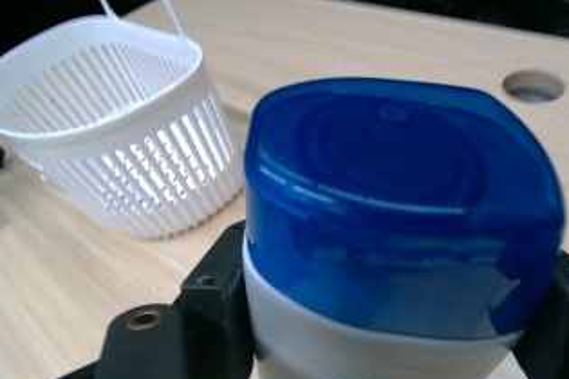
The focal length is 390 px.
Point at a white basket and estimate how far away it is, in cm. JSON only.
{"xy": [96, 100], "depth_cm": 31.9}
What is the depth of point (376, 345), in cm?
6.6
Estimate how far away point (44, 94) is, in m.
0.29
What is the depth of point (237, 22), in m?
0.50
